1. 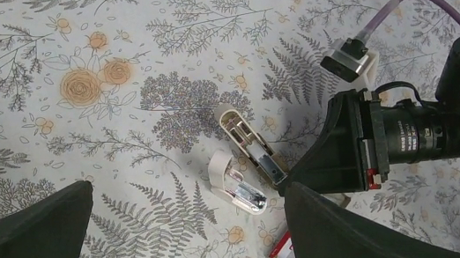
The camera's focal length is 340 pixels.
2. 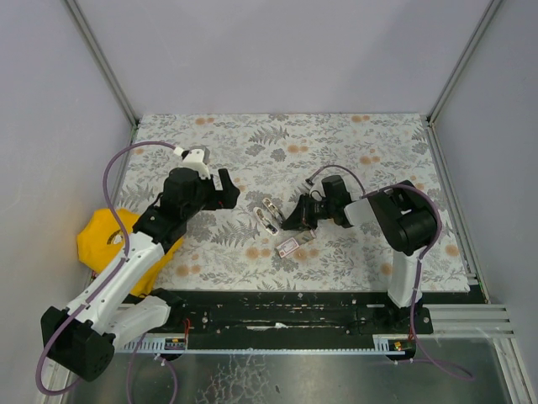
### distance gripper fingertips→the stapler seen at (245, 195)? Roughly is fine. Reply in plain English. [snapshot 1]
The gap between the jaw tips and the stapler seen at (245, 195) is about 0.22 m.

